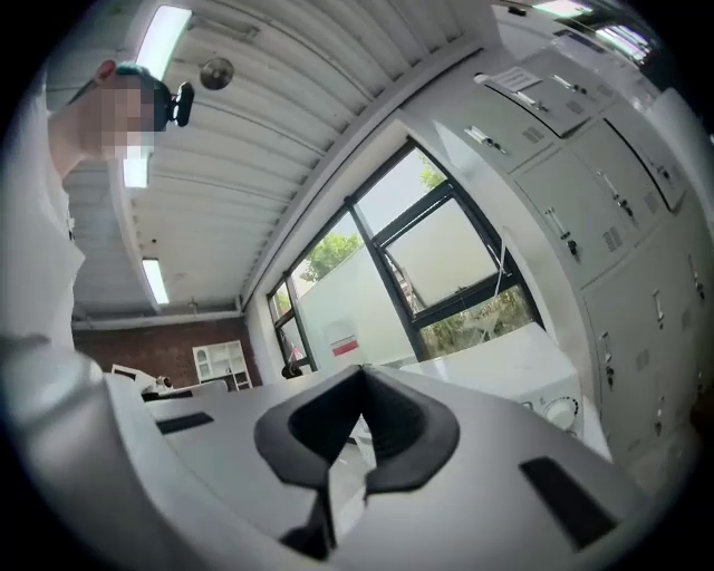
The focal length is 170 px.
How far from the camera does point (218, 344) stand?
9.394 feet

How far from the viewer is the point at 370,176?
1.687 m

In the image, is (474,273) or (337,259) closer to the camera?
(474,273)

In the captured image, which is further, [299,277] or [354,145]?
[299,277]

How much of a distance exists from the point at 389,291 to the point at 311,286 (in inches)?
52.56

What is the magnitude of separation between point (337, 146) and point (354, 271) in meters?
1.334

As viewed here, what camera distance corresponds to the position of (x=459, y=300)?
116.8cm

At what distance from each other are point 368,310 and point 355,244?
29.42 inches

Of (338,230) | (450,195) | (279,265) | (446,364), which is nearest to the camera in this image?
(446,364)

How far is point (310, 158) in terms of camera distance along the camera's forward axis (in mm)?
1548

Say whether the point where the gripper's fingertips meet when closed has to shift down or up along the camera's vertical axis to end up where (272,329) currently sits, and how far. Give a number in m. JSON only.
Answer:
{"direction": "down", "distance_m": 0.874}

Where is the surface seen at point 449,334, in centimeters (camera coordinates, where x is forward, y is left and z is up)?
(130.2, -74.4, -43.1)

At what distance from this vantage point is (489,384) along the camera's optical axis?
0.212m

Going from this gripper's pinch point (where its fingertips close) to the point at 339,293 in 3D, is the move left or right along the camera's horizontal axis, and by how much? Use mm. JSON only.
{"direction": "left", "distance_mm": 245}

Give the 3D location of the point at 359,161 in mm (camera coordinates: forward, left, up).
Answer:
(1465, 9, 1207)

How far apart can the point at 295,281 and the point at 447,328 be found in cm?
233.4

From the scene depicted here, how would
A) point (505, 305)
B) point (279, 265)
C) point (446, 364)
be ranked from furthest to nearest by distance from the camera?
point (279, 265) > point (505, 305) > point (446, 364)

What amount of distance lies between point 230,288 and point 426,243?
377.8 cm

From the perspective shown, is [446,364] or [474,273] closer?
[446,364]

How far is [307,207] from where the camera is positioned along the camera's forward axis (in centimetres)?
189.3

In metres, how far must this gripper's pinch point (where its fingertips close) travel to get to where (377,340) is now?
1.675

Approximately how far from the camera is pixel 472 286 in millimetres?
1145

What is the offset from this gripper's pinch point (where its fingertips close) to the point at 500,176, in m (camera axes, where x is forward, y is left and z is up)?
(0.332, -0.502, 0.430)

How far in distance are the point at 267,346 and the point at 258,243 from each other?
1874mm

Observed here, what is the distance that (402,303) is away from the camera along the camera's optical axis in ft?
4.726

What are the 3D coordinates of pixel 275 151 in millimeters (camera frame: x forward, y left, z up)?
(1305, 838, 1293)

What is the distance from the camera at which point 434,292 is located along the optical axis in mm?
1498
